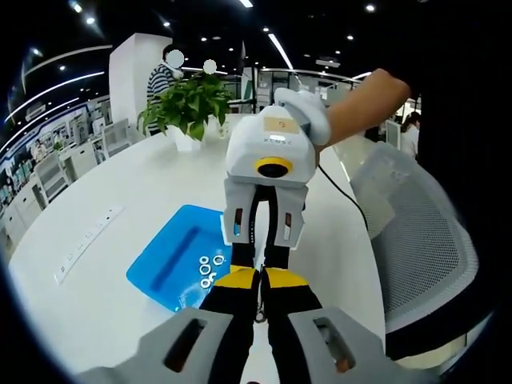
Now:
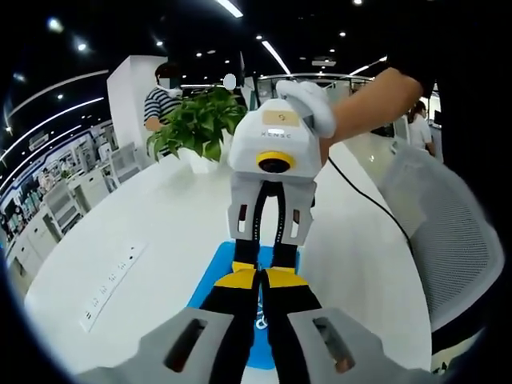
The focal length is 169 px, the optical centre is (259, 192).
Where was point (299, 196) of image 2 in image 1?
moved
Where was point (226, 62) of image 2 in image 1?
[230, 49]
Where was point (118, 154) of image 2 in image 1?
[110, 128]
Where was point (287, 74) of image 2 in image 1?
[290, 69]
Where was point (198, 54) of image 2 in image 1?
[203, 39]
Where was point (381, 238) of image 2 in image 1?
[340, 226]
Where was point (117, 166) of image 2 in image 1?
[108, 140]
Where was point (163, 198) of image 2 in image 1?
[146, 171]
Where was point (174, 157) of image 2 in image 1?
[162, 135]
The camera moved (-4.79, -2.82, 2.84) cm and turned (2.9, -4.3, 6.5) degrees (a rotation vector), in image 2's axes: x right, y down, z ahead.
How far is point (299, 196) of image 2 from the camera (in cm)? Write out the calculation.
Same point in image 1: it moved, so can't triangulate
Depth by eye ≈ 15.8 cm
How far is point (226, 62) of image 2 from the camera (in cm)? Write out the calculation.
Same point in image 1: (230, 49)
Lens distortion: too large to triangulate
Depth by eye ≈ 363.5 cm
